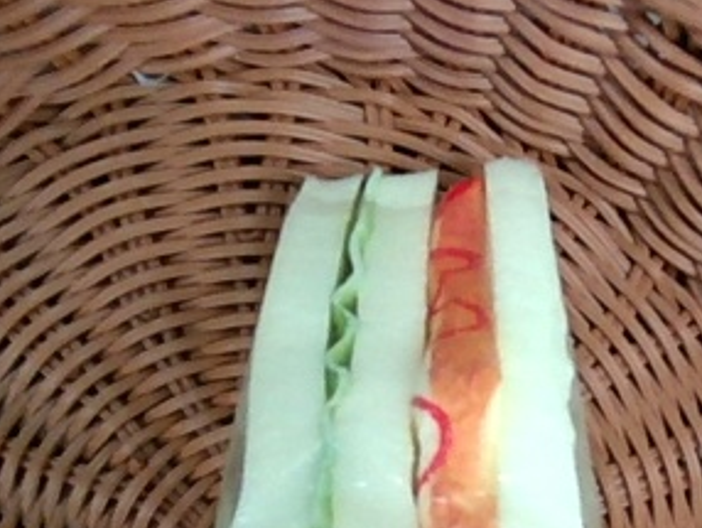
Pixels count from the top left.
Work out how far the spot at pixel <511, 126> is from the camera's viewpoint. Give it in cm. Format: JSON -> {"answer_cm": 20.0}
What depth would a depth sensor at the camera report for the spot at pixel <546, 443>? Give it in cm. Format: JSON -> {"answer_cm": 13.8}
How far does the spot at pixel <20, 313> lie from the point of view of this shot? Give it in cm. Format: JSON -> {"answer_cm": 21.1}
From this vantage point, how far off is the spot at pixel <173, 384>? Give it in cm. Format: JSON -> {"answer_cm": 21.0}
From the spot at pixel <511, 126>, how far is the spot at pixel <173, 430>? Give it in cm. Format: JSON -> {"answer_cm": 9.6}
